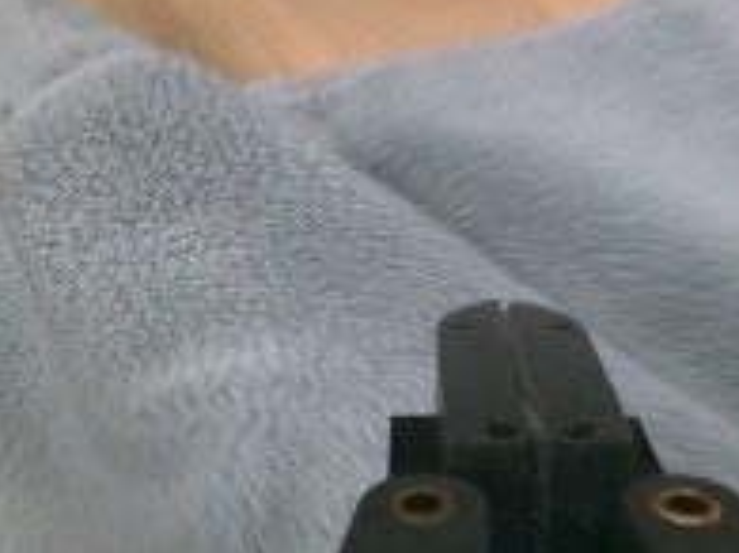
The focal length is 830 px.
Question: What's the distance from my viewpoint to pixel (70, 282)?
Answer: about 6.9 in

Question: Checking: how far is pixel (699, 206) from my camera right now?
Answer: about 7.0 in

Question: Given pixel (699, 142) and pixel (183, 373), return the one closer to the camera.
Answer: pixel (183, 373)

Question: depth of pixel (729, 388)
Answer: about 5.9 in

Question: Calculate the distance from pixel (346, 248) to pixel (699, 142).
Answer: about 3.5 in

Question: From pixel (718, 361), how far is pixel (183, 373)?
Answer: about 4.1 in

